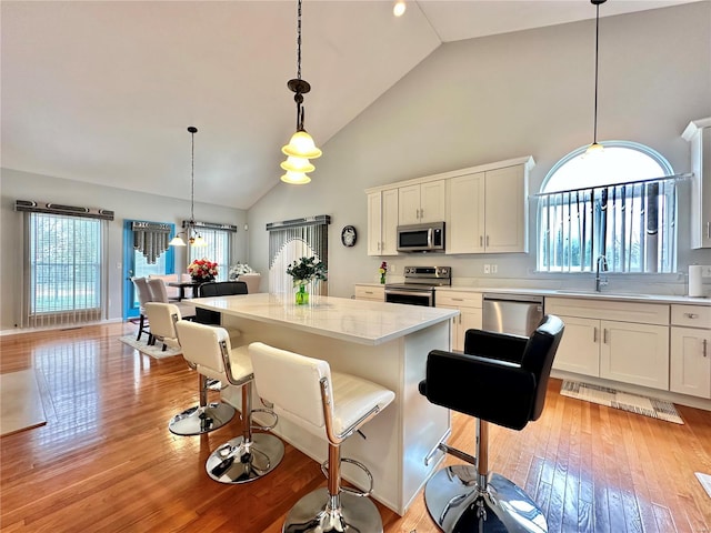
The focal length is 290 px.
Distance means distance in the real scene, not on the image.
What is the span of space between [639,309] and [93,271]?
803 centimetres

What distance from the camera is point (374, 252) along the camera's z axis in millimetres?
4840

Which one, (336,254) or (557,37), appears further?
(336,254)

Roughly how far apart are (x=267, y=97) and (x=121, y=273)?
453 cm

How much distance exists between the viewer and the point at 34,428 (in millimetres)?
2146

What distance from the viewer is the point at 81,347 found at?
411 cm

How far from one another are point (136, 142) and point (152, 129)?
480mm

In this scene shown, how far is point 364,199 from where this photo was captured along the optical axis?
5.31m

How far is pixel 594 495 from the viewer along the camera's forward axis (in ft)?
5.08

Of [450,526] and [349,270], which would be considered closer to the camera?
[450,526]

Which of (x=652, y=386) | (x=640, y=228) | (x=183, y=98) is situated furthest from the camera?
(x=183, y=98)

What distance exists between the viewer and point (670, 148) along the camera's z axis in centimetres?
289

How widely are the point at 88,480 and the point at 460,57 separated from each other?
565 cm

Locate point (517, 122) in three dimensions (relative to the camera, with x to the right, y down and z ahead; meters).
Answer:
(2.06, -1.83, 3.71)

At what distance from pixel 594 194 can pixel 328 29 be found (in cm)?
371

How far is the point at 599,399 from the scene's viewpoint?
2621 mm

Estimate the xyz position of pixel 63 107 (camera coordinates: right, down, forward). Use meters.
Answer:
(-3.83, -2.10, 3.84)

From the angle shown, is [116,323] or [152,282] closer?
[152,282]

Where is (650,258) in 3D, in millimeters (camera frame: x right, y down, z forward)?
(3014, -85, 2984)

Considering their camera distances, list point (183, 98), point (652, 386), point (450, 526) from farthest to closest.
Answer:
point (183, 98) → point (652, 386) → point (450, 526)

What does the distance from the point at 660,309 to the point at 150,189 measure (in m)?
8.00

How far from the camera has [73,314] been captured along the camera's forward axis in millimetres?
5293

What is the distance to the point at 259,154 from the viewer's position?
5770 millimetres
